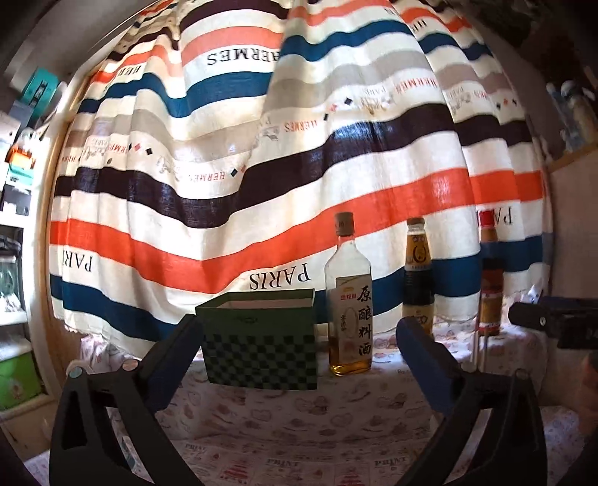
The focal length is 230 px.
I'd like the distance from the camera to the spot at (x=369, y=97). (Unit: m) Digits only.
0.356
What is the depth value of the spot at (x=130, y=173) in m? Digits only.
0.341
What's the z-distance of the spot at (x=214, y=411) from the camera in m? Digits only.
0.317
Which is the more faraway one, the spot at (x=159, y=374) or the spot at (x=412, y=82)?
spot at (x=412, y=82)
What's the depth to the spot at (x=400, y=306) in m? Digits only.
0.373
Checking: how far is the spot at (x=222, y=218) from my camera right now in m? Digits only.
0.417
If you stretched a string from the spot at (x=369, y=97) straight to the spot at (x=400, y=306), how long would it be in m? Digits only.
0.398
